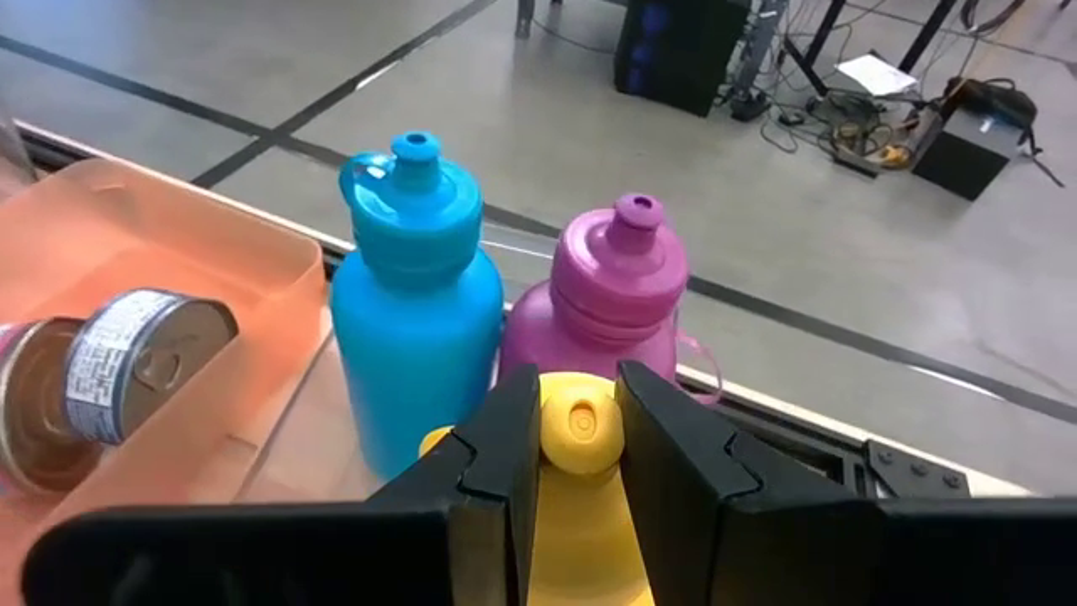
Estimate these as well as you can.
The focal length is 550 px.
Q1. To grasp the tin can @ 152,337, what opening width is needed in inches?
A1. About 2 inches

Q2. Work out how far the tin can @ 152,337 is from the camera's viewpoint. Give it in inches.
A2. About 10 inches

Q3. How far into the scene is the blue bottle @ 416,295, counting from the camera in inches?
A3. About 8 inches

